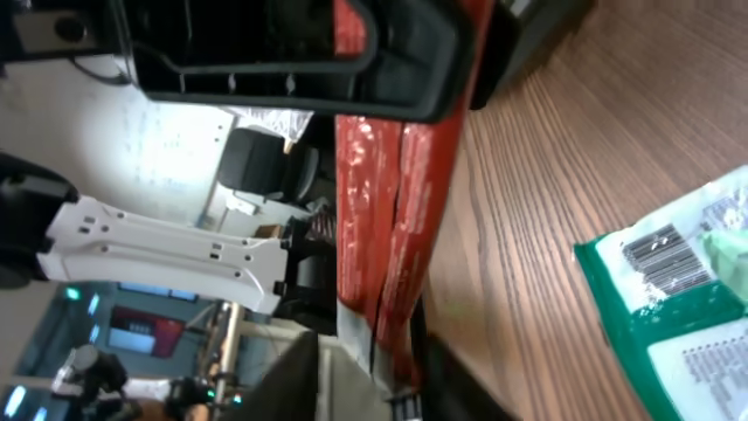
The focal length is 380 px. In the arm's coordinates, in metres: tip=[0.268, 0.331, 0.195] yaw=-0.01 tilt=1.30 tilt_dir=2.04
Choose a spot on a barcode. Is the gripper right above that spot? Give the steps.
Barcode: pixel (660, 256)
Spot straight below the gripper: (369, 349)
Error right in the picture ≈ 0.003 m
Error up in the picture ≈ 0.077 m
Picture right, in the arm's axes = (cos(yaw), sin(yaw)) = (cos(-0.01), sin(-0.01)) = (1.000, -0.010)
Picture up, in the arm's axes = (-sin(yaw), cos(yaw)) = (0.010, 1.000)
Move = error right × picture right + error up × picture up = 0.003 × (1.000, -0.010) + 0.077 × (0.010, 1.000) = (0.004, 0.077) m
New position = tip + move = (0.268, 0.331) + (0.004, 0.077) = (0.272, 0.408) m
Distance to move = √(0.004² + 0.077²) = 0.077 m
Lined up (within 0.02 m)? 0.077 ≥ 0.02, so no
